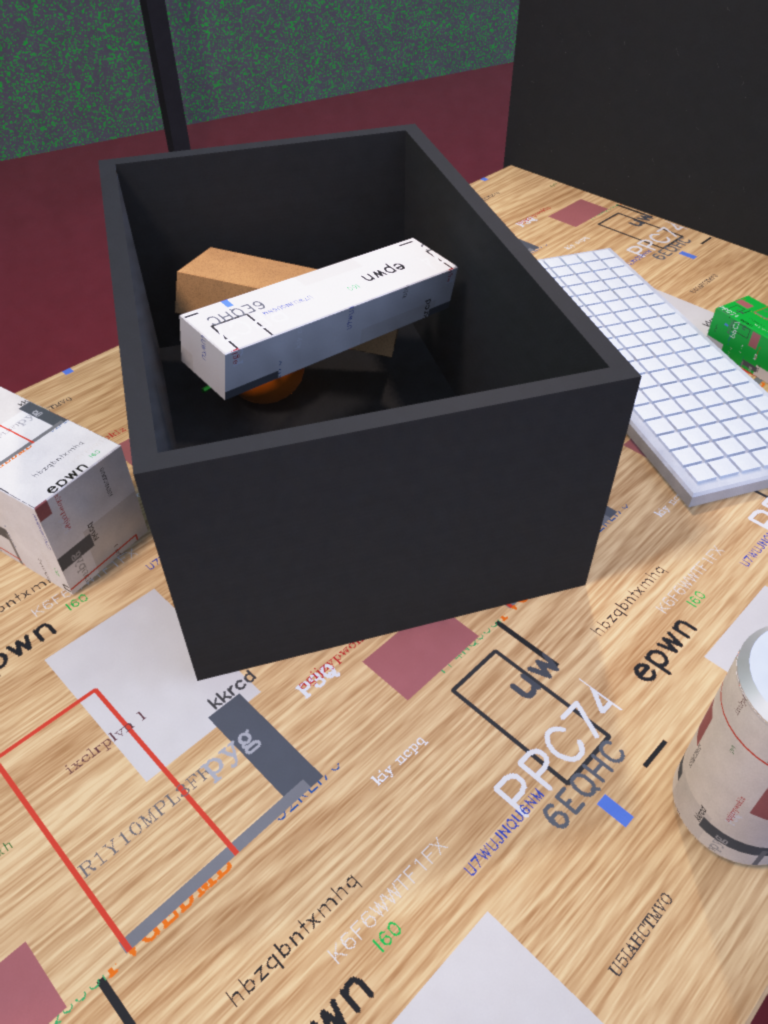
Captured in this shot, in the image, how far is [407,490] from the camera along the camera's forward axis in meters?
0.424

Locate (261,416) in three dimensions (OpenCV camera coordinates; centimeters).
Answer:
(-10.2, -7.9, 66.2)

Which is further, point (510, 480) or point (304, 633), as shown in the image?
point (304, 633)

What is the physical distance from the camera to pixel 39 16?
2683 mm

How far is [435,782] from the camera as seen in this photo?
438mm

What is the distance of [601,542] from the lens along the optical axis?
56.3cm

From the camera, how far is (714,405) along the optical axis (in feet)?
2.127

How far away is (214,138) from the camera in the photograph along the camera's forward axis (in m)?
3.033

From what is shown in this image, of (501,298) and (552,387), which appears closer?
(552,387)

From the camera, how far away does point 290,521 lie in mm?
414

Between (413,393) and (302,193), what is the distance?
19.3cm

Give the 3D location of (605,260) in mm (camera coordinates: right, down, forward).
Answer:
(227, -258, 818)

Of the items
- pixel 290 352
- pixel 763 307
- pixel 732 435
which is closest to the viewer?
pixel 290 352

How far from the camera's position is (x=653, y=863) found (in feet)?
1.333

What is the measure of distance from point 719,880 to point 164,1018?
10.79 inches

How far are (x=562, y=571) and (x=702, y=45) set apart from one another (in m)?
0.612

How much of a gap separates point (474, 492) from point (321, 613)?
0.118 metres
